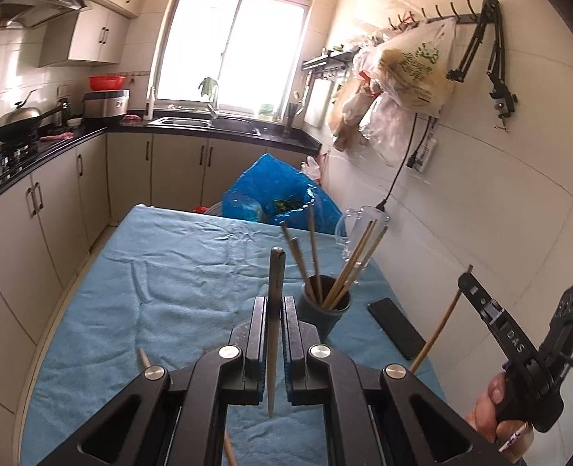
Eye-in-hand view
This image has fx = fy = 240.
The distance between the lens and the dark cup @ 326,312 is 335 millimetres.
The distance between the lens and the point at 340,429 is 45 millimetres.
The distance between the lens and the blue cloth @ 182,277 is 433 millimetres.
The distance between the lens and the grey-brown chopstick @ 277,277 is 117 millimetres.
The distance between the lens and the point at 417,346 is 419 millimetres.
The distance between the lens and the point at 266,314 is 106 millimetres.
